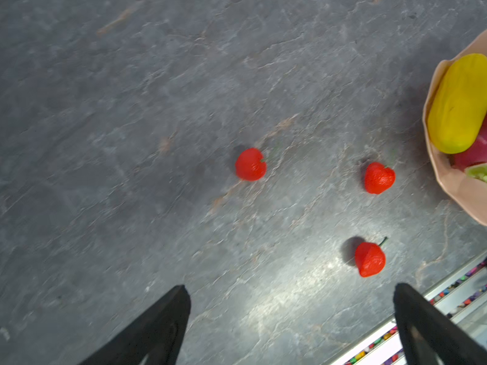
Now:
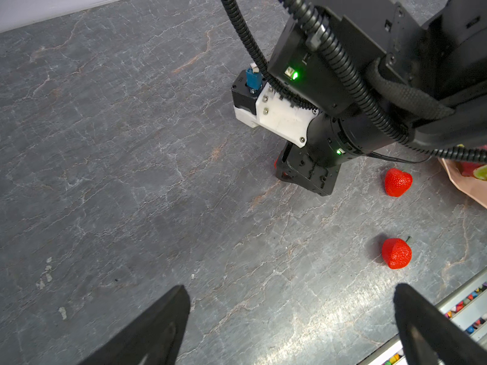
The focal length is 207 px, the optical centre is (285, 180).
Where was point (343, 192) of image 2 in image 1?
[317, 189]
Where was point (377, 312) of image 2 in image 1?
[346, 315]
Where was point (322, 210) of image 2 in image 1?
[293, 211]
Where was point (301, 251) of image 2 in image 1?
[268, 257]
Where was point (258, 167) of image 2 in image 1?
[217, 162]
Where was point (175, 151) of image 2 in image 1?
[112, 144]
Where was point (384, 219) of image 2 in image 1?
[360, 218]
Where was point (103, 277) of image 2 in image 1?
[44, 295]
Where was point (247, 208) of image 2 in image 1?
[206, 211]
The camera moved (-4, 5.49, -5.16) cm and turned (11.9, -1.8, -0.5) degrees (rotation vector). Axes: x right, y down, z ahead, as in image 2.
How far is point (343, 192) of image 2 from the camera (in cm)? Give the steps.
Same point in image 1: (317, 189)
Lens distortion: small
Without the rotation = (317, 189) rotated by (-11.9, 1.8, 0.5) degrees = (325, 234)
Disparity in y = 234 − 192 = 42 px
Pixels from centre = 234 − 180 = 54 px
Depth = (focal length × move down − pixels from centre × move ahead) ÷ disparity = (207 × 5.49 − 54 × (-5.16)) ÷ 42 = (1136.43 − (-278.64)) ÷ 42 = 1415.07 ÷ 42 = 33.7 cm
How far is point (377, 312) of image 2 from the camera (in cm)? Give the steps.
Same point in image 1: (346, 315)
Lens distortion: small, but non-square pixels can throw off triangulation
Estimated depth ≈ 29.1 cm
